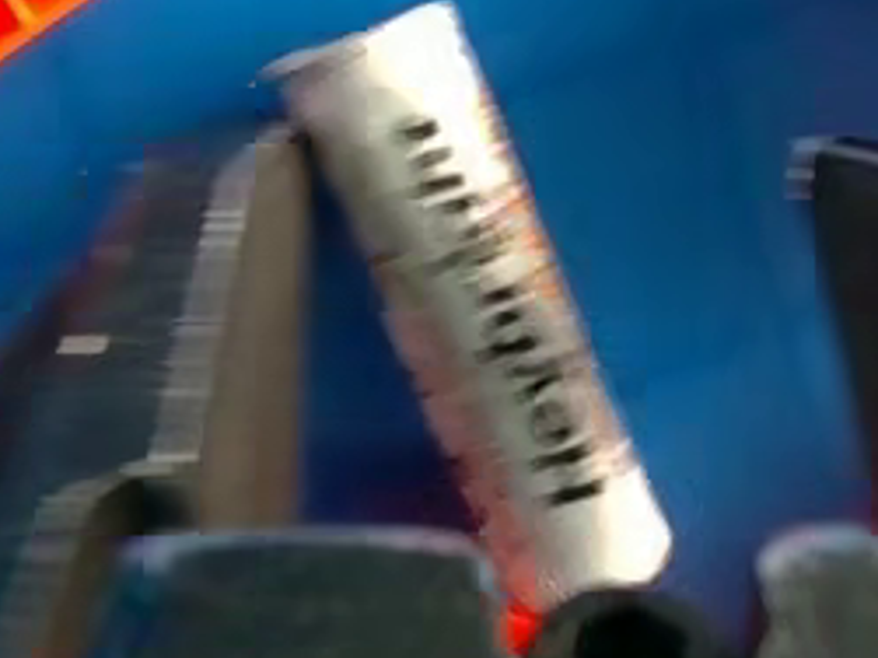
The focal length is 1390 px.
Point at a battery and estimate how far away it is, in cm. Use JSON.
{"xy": [397, 110], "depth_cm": 10.3}
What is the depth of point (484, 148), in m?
0.105
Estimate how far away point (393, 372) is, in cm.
11.5
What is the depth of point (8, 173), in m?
0.104
